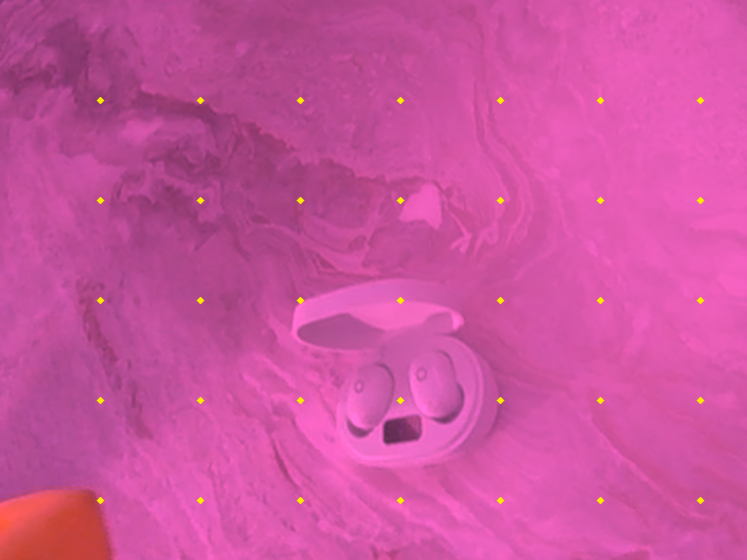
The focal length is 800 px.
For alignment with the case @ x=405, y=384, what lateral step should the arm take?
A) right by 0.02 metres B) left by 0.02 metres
B) left by 0.02 metres
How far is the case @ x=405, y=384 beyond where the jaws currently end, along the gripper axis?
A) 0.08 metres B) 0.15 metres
B) 0.15 metres
